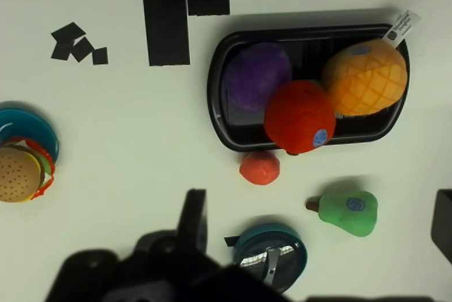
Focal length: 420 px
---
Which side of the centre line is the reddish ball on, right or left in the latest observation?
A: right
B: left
A
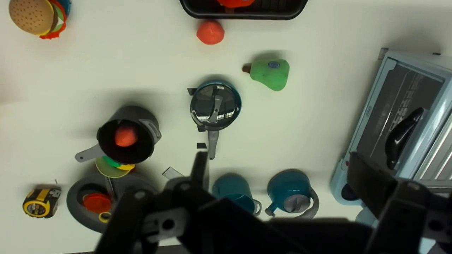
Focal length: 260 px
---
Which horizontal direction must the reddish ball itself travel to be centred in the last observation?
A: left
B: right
B
